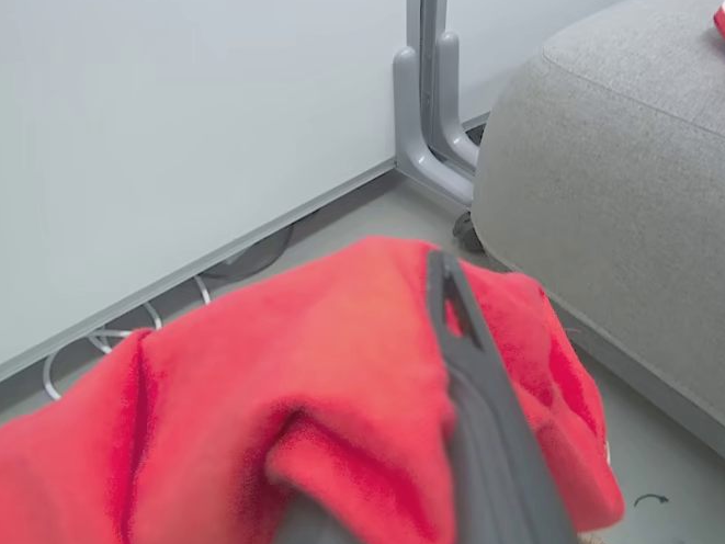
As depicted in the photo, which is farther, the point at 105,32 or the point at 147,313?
the point at 147,313

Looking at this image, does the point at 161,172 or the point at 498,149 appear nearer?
the point at 498,149

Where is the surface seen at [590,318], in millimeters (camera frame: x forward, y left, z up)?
(501, -222, -46)

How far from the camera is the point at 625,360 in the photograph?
50.3 cm

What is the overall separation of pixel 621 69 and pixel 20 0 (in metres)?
0.48

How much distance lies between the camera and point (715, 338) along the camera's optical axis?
1.279 feet

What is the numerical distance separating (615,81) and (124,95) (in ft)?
1.45

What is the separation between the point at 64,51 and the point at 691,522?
27.66 inches

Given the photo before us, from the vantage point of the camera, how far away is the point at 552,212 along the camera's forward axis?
48.1 centimetres

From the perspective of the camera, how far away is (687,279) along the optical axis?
38.7 centimetres

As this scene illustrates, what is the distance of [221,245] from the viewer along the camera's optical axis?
68.9 centimetres

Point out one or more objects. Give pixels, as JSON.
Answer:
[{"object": "cloth", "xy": [251, 445]}]

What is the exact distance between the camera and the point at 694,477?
1.663 feet

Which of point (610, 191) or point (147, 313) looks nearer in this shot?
point (610, 191)

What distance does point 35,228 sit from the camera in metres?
0.54

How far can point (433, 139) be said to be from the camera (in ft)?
2.76

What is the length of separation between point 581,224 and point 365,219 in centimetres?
42.5

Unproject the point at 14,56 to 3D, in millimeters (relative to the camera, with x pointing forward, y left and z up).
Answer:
(447, 276, 173)
